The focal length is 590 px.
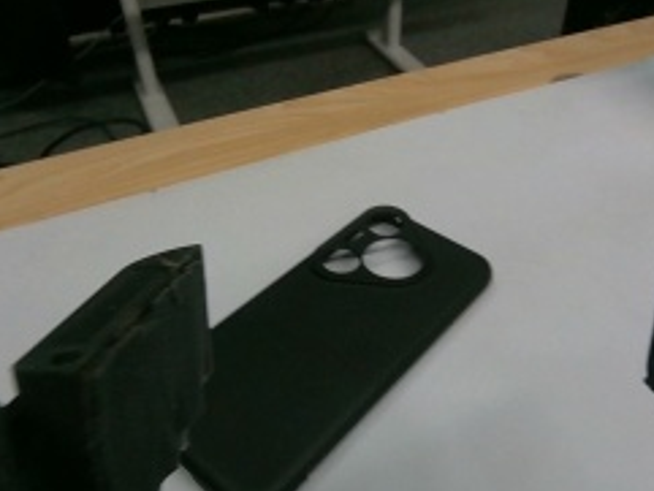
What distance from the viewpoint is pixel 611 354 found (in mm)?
250

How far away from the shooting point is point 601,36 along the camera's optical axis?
54.3 cm

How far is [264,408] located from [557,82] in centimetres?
34.5

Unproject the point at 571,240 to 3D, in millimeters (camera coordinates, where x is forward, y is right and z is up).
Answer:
(307, 132, 3)

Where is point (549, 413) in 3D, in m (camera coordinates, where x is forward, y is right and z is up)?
(0.230, 0.090, -0.068)

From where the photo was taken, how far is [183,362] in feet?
0.288

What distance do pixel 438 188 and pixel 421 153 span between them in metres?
0.038

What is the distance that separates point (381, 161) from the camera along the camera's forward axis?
366 mm

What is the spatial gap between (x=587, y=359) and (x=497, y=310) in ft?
0.149

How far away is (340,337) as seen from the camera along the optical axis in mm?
251

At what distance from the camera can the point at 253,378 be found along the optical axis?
23.8 cm

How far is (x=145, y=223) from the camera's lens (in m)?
0.327

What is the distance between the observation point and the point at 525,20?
212.5 centimetres

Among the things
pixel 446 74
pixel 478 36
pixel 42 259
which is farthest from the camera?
pixel 478 36

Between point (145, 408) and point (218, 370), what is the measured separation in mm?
168

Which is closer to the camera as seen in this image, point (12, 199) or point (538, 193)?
point (538, 193)

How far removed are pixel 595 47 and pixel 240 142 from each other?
1.120ft

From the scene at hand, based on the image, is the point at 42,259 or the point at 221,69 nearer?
the point at 42,259

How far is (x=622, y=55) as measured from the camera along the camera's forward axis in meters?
0.507

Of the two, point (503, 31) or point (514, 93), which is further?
point (503, 31)

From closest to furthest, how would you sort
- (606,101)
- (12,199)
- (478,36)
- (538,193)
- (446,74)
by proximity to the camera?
(538,193), (12,199), (606,101), (446,74), (478,36)

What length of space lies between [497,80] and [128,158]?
29.6cm

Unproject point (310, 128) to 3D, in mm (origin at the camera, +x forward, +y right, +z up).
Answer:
(433, -11, 84)
